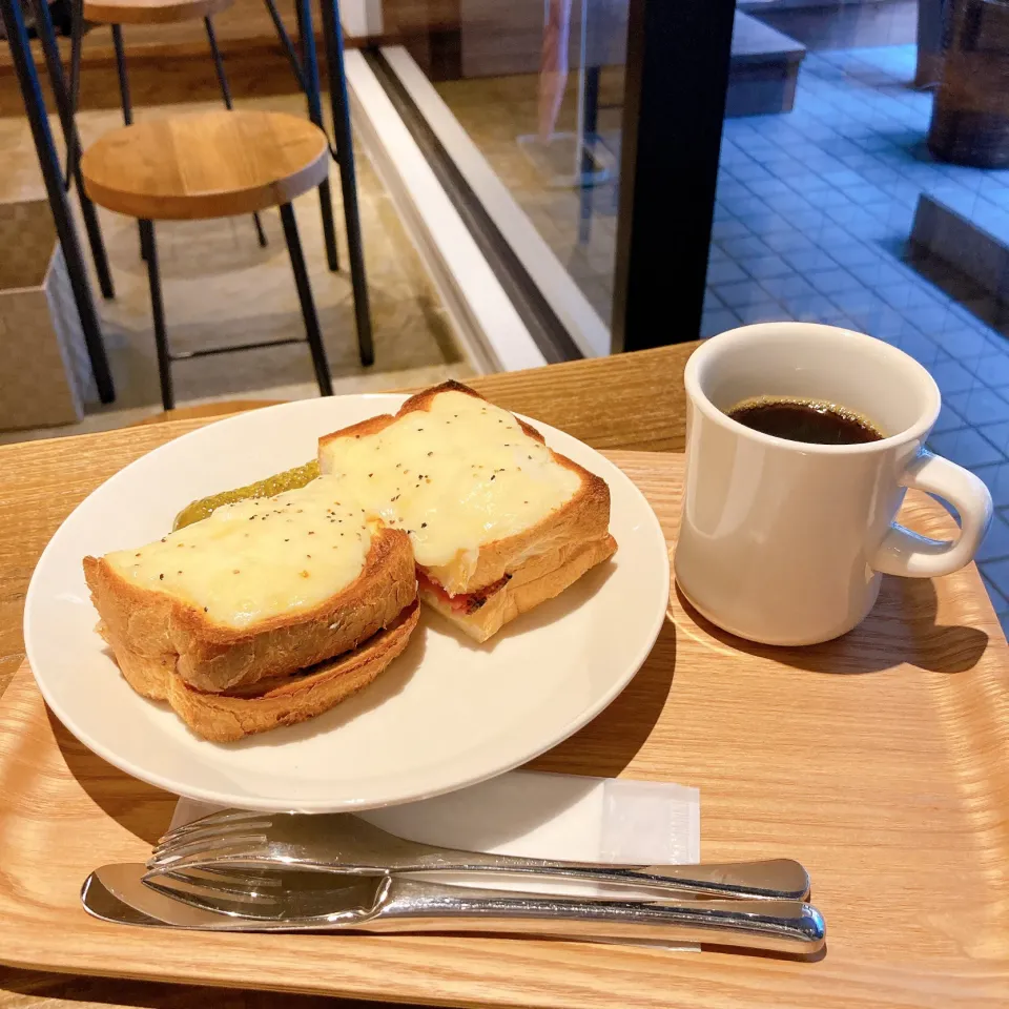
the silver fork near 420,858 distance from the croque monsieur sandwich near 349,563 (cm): 10.4
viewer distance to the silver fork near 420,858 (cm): 42.5
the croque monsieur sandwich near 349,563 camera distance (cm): 47.4
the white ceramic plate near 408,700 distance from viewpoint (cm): 46.6
